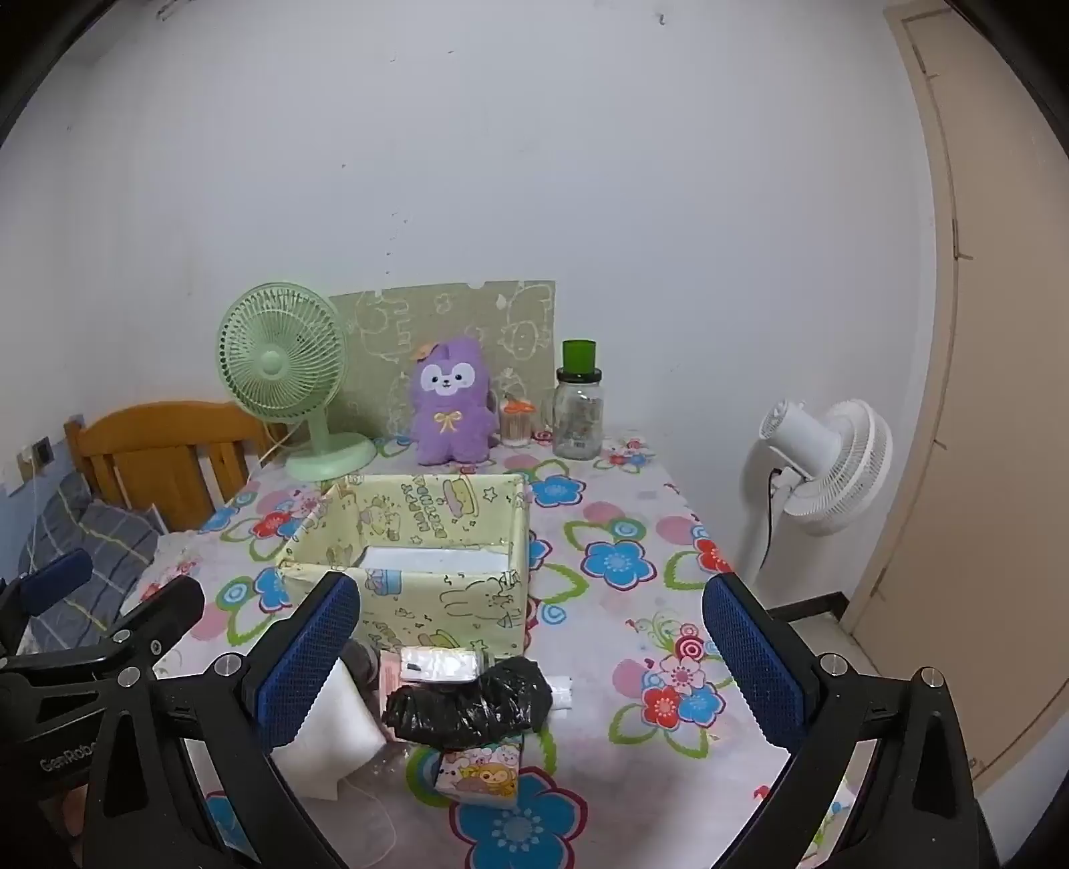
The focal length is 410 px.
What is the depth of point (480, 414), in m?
0.659
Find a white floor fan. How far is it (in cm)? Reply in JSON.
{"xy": [836, 456], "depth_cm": 61.6}
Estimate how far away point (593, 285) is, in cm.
68.9
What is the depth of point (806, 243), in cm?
64.9
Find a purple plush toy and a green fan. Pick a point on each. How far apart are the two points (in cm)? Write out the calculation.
Purple plush toy: pixel (454, 424), depth ≈ 63.8 cm
Green fan: pixel (280, 360), depth ≈ 48.3 cm
Gap across the image ≈ 24.2 cm
Depth gap = 63.8 - 48.3 = 15.5 cm
Total distance = √(gap across the image² + depth gap²) = √(24.2² + 15.5²) = 28.7 cm
